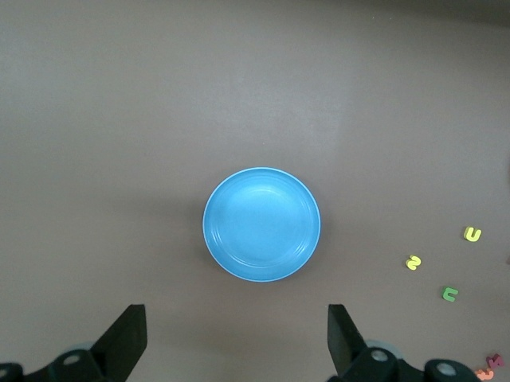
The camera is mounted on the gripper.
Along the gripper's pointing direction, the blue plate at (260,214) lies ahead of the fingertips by 374 mm.
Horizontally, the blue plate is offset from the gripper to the right.
